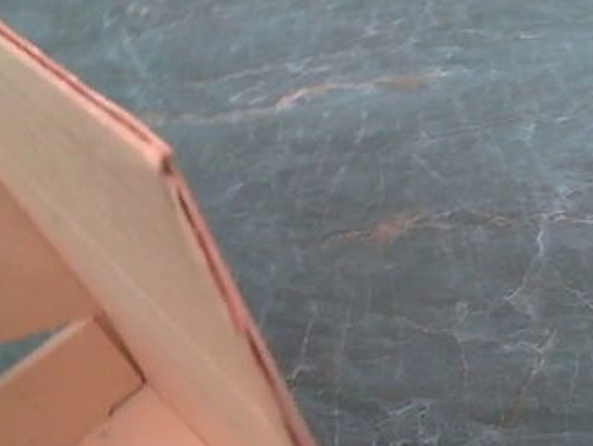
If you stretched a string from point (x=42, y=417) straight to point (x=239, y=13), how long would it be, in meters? Approx. 0.29 meters
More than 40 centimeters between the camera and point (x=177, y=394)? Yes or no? No
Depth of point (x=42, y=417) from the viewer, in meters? Approx. 0.24 meters
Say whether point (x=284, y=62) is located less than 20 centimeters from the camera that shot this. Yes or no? No
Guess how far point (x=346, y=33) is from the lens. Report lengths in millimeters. Approx. 405 millimeters
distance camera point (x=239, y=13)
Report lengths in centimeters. Approx. 45 centimeters
